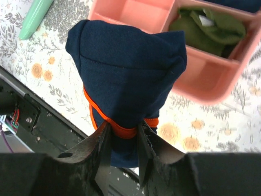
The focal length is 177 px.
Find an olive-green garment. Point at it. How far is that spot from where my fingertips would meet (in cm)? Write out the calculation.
Where the fingertips would meet: at (124, 121), depth ~ 14.9 cm
Olive-green garment: at (211, 30), depth ~ 23.4 cm
Ahead = object depth - fingertip depth = 23.4 - 14.9 = 8.5 cm
Right of the fingertips ~ 11.7 cm
Down from the fingertips ~ -11.1 cm
Total distance = sqrt(ahead**2 + right**2 + down**2) = sqrt(8.5**2 + 11.7**2 + (-11.1)**2) = 18.2 cm
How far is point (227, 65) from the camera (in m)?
0.234
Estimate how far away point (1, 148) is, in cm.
52.7
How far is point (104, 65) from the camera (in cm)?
10.5
